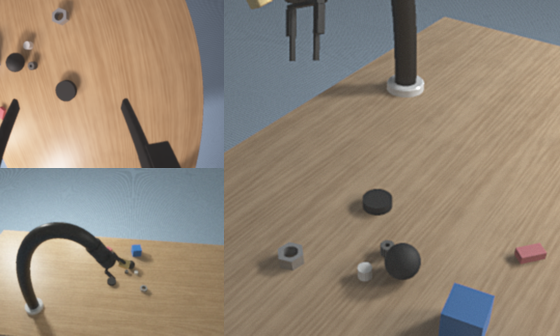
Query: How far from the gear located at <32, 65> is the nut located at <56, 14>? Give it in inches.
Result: 5.9 in
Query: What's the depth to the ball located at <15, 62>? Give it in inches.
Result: 12.6 in
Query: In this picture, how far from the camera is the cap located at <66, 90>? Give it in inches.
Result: 13.9 in
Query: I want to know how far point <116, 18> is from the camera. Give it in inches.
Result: 12.9 in
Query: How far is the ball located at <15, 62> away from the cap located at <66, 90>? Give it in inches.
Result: 6.1 in
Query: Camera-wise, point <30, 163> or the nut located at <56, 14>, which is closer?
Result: the nut located at <56, 14>
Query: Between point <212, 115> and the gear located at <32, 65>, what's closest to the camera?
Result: the gear located at <32, 65>
